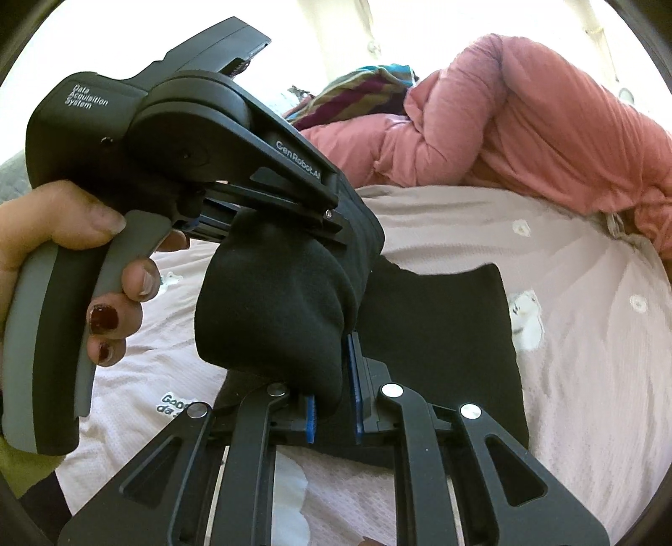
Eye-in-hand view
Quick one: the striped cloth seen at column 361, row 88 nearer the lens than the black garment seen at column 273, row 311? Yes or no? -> No.
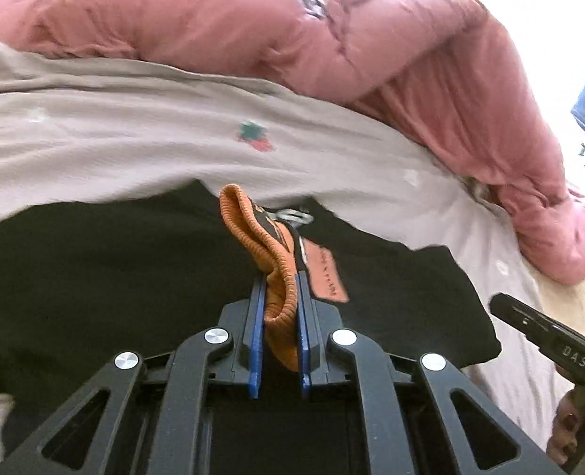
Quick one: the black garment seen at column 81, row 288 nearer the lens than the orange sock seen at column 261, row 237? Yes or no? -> No.
